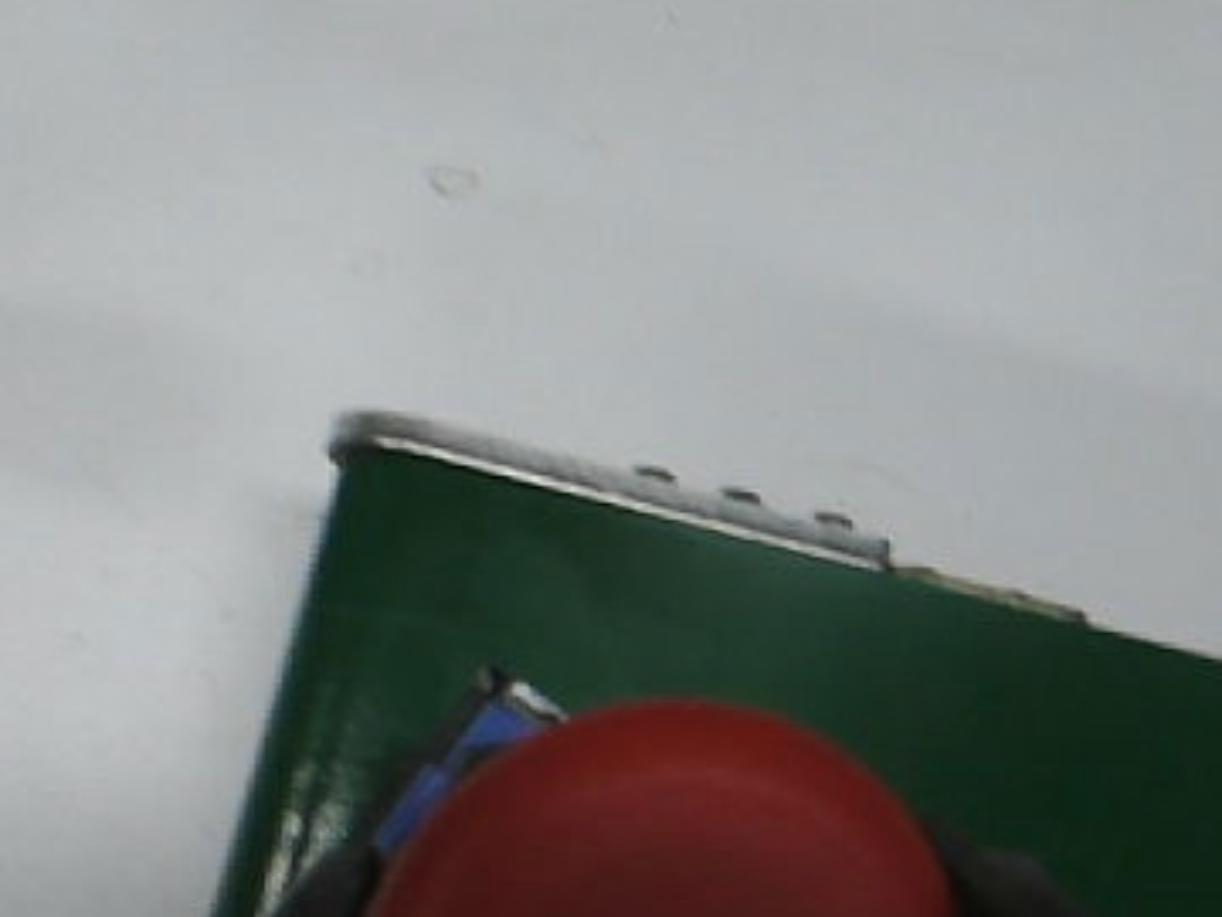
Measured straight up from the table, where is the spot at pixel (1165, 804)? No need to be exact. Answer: 7 centimetres
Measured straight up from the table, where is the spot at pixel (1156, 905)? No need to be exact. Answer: 7 centimetres
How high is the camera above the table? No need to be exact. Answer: 29 centimetres
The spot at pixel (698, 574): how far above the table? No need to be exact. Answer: 7 centimetres
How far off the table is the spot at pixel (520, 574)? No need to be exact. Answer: 7 centimetres
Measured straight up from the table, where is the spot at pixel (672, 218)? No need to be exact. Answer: 0 centimetres
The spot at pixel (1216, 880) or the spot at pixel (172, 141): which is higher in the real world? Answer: the spot at pixel (1216, 880)
